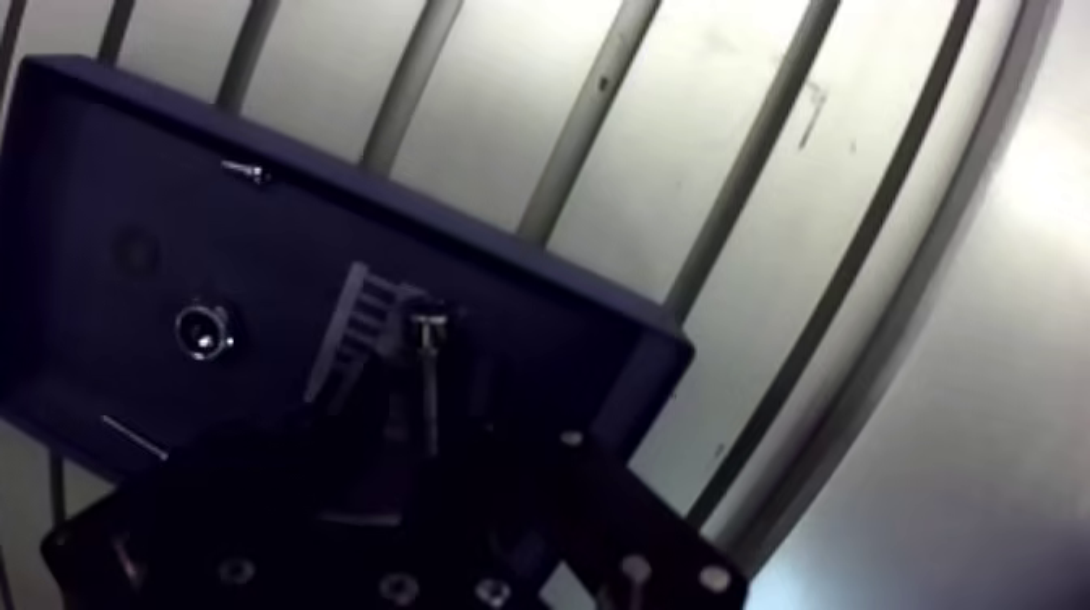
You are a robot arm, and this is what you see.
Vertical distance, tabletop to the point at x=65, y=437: 0.9 inches.
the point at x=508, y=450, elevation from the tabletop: 2.6 inches.
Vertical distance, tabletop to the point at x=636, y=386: 1.1 inches.
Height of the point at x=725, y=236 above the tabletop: 0.0 inches.
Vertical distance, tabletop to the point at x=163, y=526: 3.8 inches.
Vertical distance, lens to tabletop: 6.9 inches.
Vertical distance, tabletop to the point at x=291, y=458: 2.9 inches.
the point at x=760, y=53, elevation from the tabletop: 0.0 inches.
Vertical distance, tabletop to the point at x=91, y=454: 0.9 inches.
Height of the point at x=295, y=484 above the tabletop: 3.2 inches.
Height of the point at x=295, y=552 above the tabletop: 4.1 inches.
